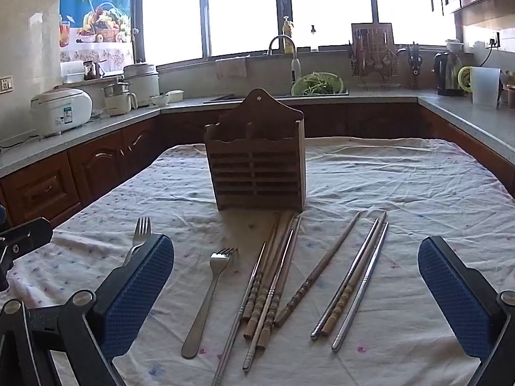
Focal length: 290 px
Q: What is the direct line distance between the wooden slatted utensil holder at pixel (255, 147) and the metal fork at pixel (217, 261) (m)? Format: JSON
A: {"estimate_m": 0.179}
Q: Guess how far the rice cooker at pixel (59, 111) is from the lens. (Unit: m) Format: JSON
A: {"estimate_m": 1.068}
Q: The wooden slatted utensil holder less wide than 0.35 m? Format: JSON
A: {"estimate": true}
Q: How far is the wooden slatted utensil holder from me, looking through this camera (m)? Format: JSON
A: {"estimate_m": 0.429}
